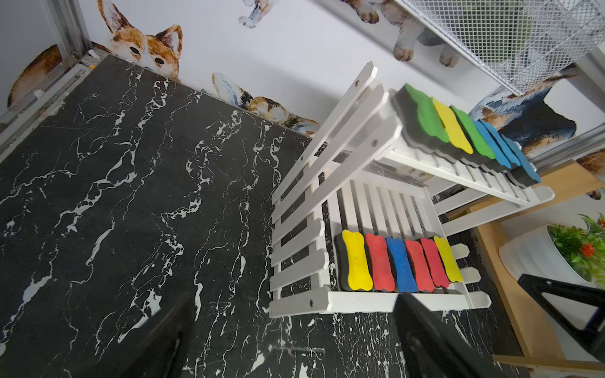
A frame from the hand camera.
### left shift needed to align gripper with the yellow eraser near (x=454, y=131)? Answer yes or no.
No

### What distance along the pointing axis separates the jaws from the yellow eraser near (x=454, y=131)?
About 0.146 meters

